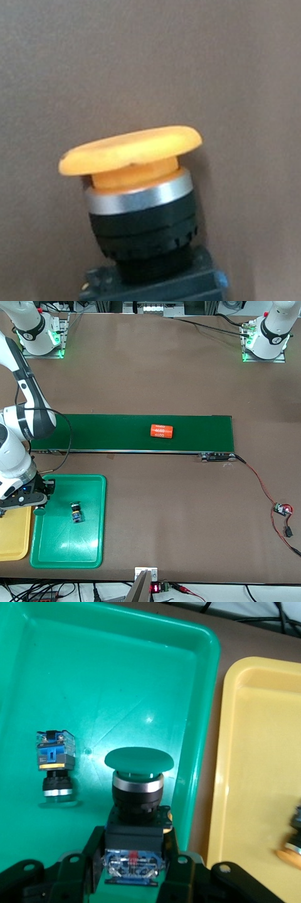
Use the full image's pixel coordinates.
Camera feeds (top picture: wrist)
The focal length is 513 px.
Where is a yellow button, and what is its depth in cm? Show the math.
Position in the image: (134, 154)
Edge pixels: (67, 175), (199, 146)
Apparent size = √((199 − 67)² + (175 − 146)²) = 135 px
True size ≈ 3.5 cm
Depth = focal length × true size ÷ apparent size = 513 × 3.5 ÷ 135 = 13.3 cm
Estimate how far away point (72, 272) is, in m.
0.15
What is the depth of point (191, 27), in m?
0.16
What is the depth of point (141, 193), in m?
0.13
